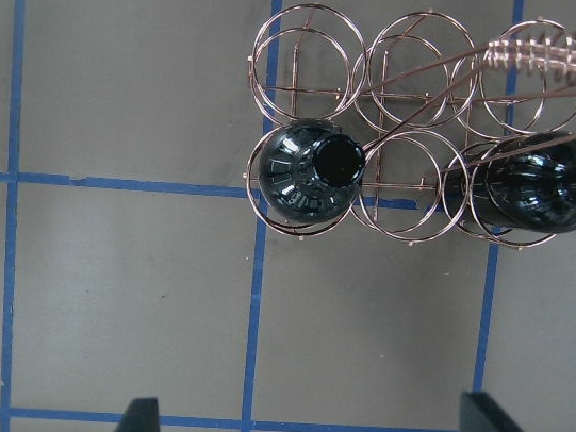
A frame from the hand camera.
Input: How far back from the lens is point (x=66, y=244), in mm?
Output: 478 millimeters.
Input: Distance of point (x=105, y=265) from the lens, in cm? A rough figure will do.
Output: 48 centimeters.
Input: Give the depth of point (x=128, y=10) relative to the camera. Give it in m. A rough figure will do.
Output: 0.46 meters.
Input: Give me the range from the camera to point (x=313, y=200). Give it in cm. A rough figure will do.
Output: 32 centimeters.
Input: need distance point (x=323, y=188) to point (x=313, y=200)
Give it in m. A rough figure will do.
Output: 0.07 meters.
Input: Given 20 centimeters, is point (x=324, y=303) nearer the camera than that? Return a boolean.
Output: False
